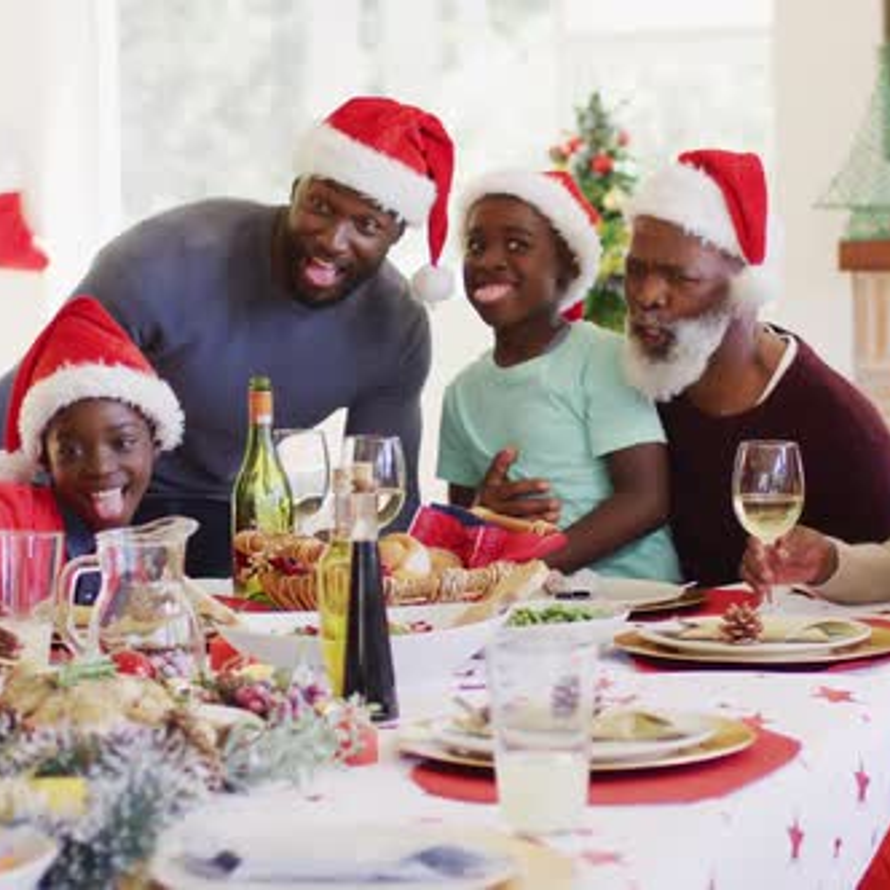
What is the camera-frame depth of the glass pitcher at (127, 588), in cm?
176.9
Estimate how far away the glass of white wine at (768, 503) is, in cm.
245.5
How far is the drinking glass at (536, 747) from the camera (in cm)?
142.5
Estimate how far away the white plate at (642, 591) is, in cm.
266.0
